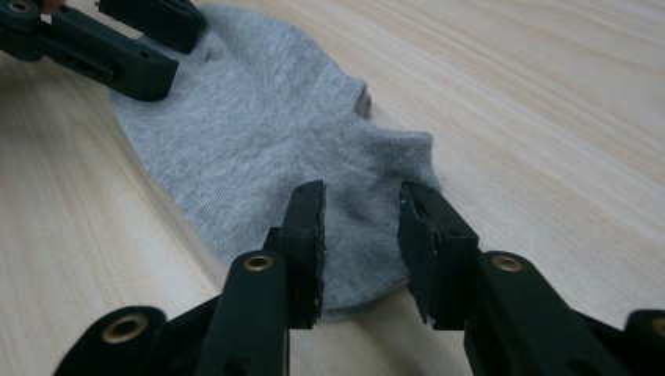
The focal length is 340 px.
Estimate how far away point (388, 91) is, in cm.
14.8
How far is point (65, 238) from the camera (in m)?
0.137
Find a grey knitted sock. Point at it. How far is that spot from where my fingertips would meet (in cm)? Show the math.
Where the fingertips would meet: at (358, 207), depth ≈ 11.2 cm
Grey knitted sock: at (258, 129), depth ≈ 13.1 cm
Forward = object depth − fingertip depth = 13.1 − 11.2 = 1.9 cm
Right of the fingertips ≈ -3.7 cm
Down from the fingertips ≈ -2.9 cm
Total distance = √(forward² + right² + down²) = √(1.9² + (-3.7)² + (-2.9)²) = 5.1 cm
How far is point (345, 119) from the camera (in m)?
0.108
